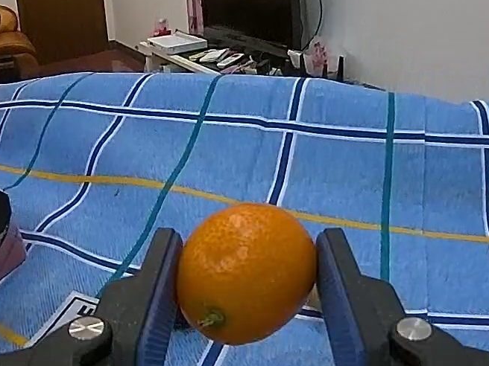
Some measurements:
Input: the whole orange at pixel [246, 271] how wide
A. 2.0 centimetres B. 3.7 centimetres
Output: B
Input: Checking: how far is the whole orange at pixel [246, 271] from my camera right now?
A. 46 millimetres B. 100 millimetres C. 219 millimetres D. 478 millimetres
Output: B
